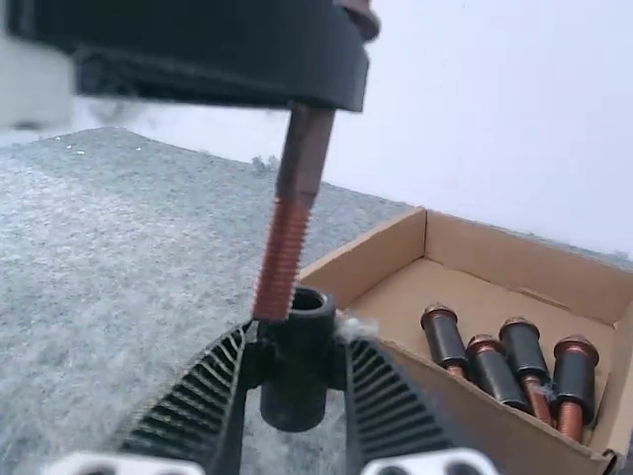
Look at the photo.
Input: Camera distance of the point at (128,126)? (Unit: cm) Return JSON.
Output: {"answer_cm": 62.7}
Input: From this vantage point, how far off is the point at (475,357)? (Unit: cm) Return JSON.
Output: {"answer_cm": 22.1}
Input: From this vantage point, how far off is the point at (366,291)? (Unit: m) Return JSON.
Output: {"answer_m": 0.289}
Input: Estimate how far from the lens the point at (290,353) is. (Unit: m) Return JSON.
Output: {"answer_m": 0.106}
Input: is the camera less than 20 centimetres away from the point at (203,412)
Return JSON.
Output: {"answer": true}
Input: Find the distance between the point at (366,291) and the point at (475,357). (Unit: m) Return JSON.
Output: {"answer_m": 0.086}
